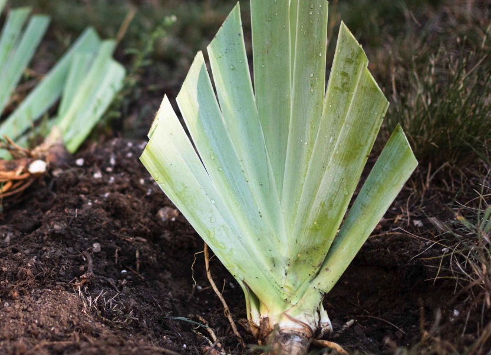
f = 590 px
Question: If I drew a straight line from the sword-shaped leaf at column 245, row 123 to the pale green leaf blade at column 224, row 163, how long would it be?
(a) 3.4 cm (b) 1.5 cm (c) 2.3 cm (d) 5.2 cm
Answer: (a) 3.4 cm

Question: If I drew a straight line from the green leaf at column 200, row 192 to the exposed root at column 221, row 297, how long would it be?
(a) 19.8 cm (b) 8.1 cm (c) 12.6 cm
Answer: (b) 8.1 cm

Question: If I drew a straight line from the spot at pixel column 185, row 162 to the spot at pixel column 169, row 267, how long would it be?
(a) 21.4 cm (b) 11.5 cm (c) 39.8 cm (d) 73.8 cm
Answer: (b) 11.5 cm

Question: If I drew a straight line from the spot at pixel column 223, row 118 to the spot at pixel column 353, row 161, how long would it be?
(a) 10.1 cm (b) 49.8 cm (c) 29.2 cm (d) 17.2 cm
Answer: (a) 10.1 cm

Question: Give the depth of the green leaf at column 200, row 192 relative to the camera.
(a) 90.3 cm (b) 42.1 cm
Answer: (b) 42.1 cm

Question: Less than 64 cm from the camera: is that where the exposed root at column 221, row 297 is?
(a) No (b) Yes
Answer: (b) Yes

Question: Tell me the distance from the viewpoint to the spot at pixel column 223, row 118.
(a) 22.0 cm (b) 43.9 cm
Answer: (b) 43.9 cm

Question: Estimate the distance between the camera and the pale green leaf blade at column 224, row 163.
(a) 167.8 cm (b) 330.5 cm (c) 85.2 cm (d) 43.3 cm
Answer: (d) 43.3 cm

